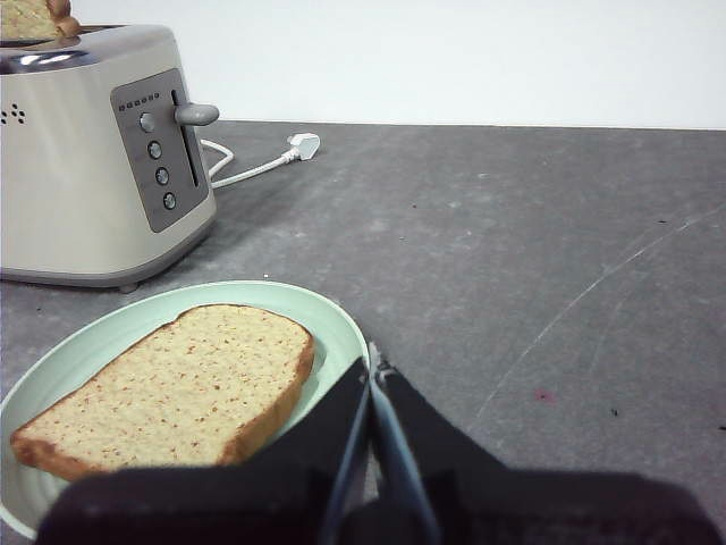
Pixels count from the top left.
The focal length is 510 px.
<question>What distance is the point at (606, 290) from the camera at?
[1] 37.4 centimeters [2] 70.2 centimeters</question>
<answer>[1] 37.4 centimeters</answer>
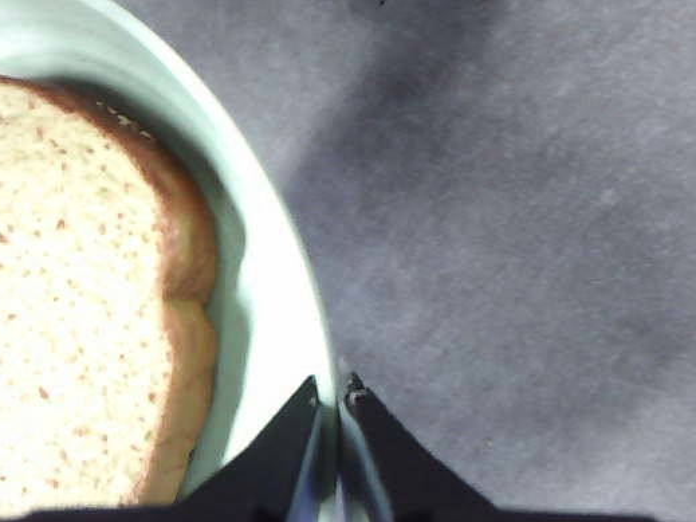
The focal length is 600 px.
<question>What distance is the point at (578, 216) from the camera at?
[1] 25.7 centimeters [2] 6.3 centimeters [3] 12.7 centimeters</question>
<answer>[1] 25.7 centimeters</answer>
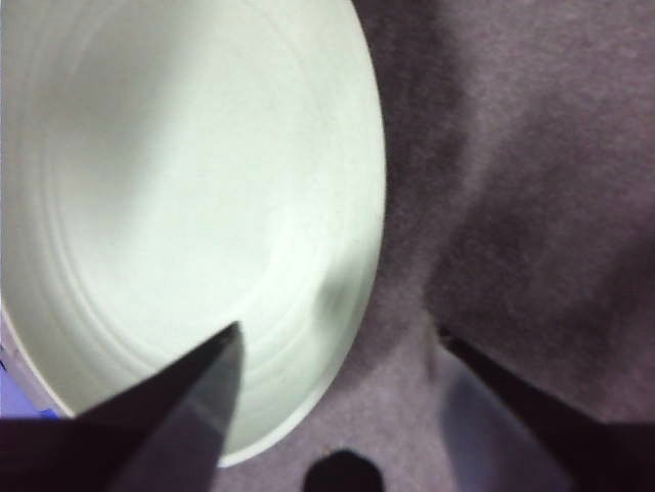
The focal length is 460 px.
<question>What distance is the point at (455, 308) from the camera at?
[1] 12.9 centimeters [2] 26.7 centimeters [3] 18.6 centimeters [4] 9.0 centimeters</question>
<answer>[1] 12.9 centimeters</answer>
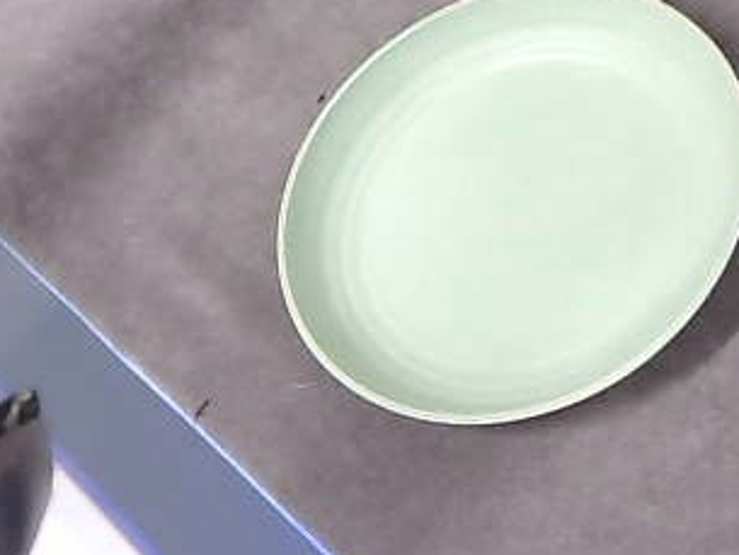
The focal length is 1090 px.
<question>What distance is the point at (396, 180) from the camera at?
[1] 99.4 centimeters [2] 48.0 centimeters</question>
<answer>[2] 48.0 centimeters</answer>
